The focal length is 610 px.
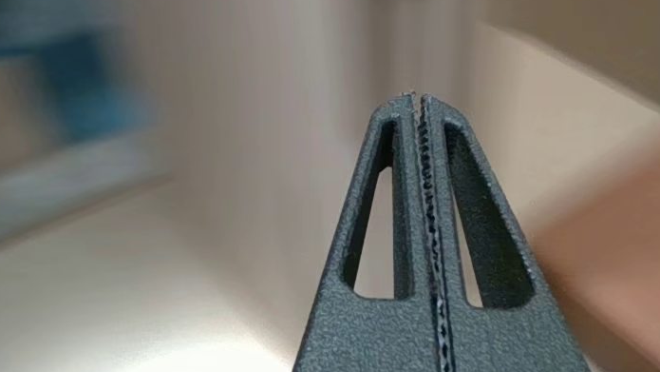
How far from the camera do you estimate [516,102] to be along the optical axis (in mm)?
932

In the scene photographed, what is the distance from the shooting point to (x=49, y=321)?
1269 millimetres

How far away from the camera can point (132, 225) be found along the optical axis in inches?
56.05

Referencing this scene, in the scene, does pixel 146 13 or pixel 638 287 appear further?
pixel 146 13

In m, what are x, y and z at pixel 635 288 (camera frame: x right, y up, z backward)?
(0.292, -0.098, -0.577)

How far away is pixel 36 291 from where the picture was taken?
4.372 feet

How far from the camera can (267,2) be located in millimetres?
537

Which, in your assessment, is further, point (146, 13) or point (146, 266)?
point (146, 266)

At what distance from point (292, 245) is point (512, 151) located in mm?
343

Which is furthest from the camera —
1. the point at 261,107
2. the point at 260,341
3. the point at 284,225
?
the point at 260,341

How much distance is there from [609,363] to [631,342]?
2.07 inches

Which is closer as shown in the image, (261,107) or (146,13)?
(261,107)

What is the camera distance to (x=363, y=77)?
0.47m

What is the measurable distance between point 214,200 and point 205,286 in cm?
27.6

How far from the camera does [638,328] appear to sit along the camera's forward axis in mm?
553

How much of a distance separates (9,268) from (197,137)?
0.71 meters

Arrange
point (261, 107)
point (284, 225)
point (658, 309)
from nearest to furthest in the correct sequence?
point (658, 309) < point (261, 107) < point (284, 225)

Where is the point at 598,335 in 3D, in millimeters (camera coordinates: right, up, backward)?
(263, -145, -596)

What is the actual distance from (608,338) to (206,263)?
0.91m

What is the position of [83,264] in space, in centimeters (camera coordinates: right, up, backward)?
(-53.5, -16.7, -136.3)

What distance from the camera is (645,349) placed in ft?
1.80

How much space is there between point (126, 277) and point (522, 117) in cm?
87.6

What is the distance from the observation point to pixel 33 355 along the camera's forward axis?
3.995ft
